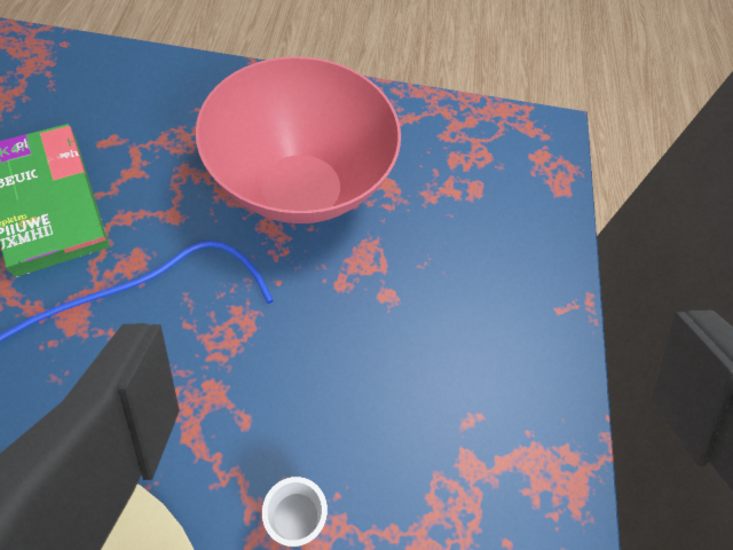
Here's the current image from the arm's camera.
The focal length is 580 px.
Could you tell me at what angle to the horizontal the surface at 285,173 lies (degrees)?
0 deg
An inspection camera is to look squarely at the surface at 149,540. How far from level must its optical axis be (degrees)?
71 deg
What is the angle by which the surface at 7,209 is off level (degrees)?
0 deg
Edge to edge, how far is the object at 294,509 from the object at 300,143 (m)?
0.184 m
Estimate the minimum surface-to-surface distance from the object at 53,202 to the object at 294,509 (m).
0.248 m
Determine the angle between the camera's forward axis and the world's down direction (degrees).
29 deg
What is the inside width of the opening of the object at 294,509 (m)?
0.034 m
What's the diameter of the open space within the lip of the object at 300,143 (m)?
0.159 m
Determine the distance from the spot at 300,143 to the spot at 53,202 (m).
0.217 m
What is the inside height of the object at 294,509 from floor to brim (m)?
0.036 m
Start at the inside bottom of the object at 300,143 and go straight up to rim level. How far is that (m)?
0.076 m
